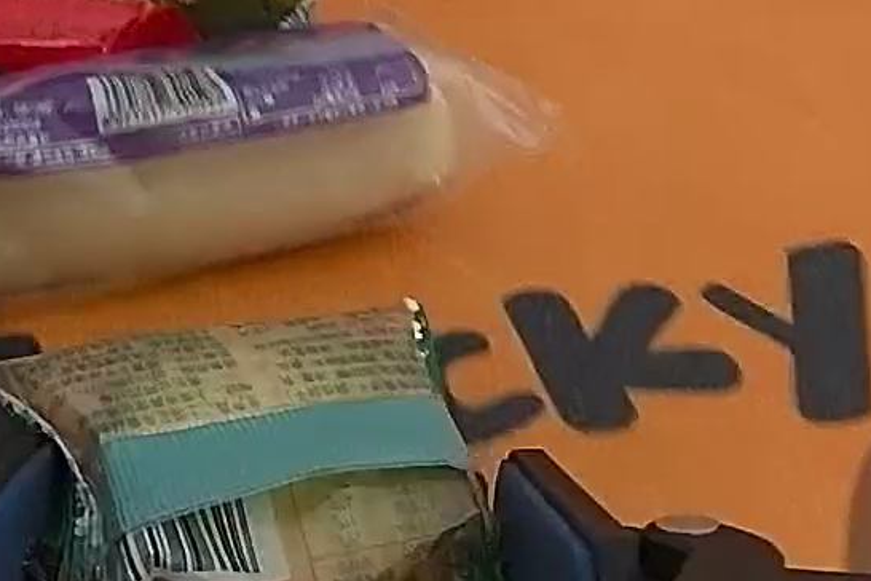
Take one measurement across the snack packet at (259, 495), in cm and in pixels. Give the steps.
Physical size ≈ 4.7 cm
Edges: (46, 547), (463, 447)
Apparent size = sqrt((463 - 46)^2 + (547 - 447)^2) = 429 px
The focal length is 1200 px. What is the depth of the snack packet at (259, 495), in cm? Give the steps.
Depth = focal length * physical size / apparent size = 1200 * 4.7 / 429 = 13.1 cm
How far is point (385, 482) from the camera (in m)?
0.12
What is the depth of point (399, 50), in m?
0.20
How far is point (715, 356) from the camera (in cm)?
19.2
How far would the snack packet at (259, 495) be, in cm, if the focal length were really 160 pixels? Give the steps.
Depth = focal length * physical size / apparent size = 160 * 4.7 / 429 = 1.8 cm
